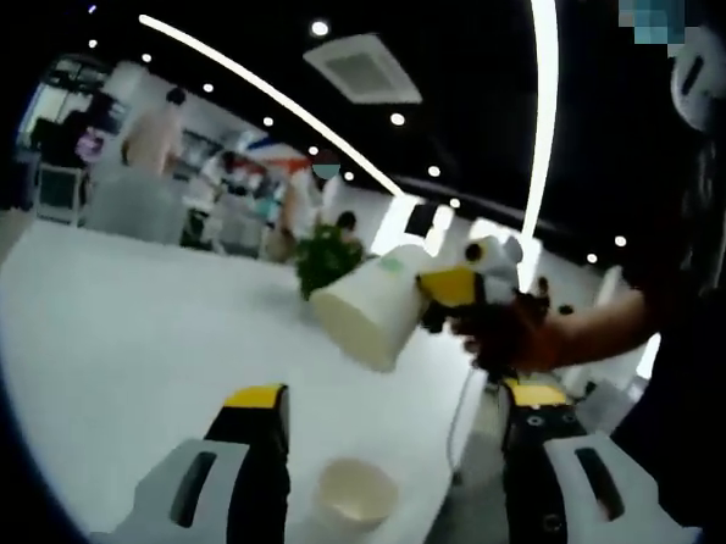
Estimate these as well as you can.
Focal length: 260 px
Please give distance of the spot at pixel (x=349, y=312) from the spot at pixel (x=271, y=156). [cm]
about 565.8cm
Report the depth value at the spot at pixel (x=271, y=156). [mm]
about 4864mm
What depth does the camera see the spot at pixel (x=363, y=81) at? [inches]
about 77.6in
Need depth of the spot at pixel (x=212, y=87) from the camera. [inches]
about 128.2in
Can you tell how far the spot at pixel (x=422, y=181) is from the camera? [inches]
about 189.6in
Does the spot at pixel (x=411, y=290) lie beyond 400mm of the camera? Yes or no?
no
